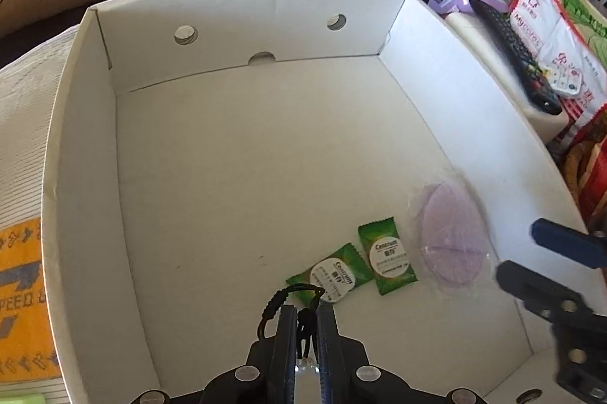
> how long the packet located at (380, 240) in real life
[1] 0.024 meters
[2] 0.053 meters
2
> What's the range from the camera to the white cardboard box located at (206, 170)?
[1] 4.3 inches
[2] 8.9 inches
2
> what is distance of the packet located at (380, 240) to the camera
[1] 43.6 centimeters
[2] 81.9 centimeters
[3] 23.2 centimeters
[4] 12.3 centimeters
3
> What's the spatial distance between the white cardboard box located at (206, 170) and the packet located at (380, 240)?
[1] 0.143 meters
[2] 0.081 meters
1
